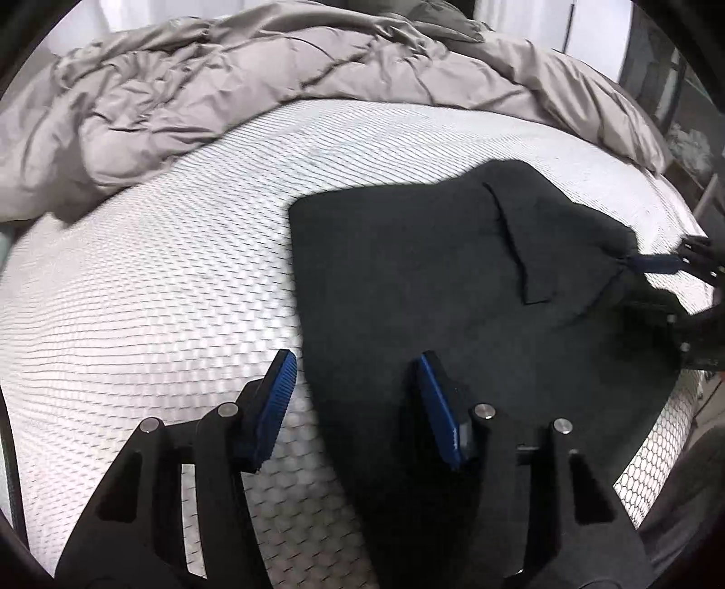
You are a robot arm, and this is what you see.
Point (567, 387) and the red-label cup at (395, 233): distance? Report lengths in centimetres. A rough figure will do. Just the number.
not in view

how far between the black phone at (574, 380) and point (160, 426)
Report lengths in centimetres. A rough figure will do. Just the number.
not in view

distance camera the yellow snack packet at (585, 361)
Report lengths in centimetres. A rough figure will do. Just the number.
not in the image

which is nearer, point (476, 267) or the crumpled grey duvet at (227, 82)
point (476, 267)

